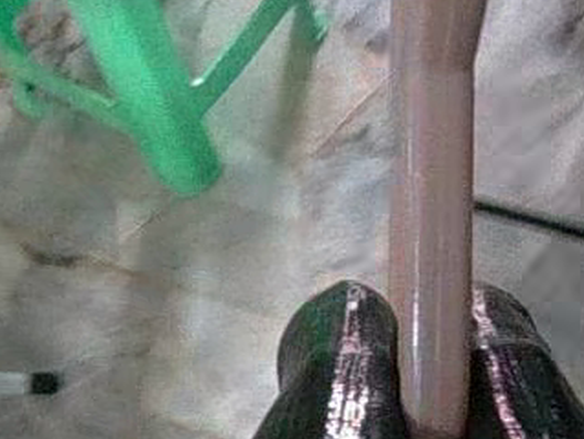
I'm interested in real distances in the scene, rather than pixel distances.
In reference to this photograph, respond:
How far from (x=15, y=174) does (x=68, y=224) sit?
10.6cm

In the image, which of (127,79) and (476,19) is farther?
(127,79)

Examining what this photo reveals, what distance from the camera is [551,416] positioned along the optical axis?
62 millimetres

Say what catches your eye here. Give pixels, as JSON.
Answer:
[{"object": "thin pale-pink plastic hanger", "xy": [449, 108]}]

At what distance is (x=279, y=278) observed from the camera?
0.86 m

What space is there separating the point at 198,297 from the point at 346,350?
80.8cm

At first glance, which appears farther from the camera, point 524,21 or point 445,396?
point 524,21

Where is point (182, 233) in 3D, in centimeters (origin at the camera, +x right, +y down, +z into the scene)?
(-13.0, 1.8, 90.6)

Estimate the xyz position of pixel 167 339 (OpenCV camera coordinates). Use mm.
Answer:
(-139, 137, 849)

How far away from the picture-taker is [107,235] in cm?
91.9

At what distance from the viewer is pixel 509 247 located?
0.83 metres

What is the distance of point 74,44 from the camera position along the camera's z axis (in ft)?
3.52

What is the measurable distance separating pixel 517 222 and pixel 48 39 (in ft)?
2.27

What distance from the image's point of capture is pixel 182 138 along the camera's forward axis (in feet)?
2.79

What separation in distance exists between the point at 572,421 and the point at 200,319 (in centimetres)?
80.8

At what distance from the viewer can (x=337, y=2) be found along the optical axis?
1.04 m

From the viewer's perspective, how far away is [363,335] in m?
0.07
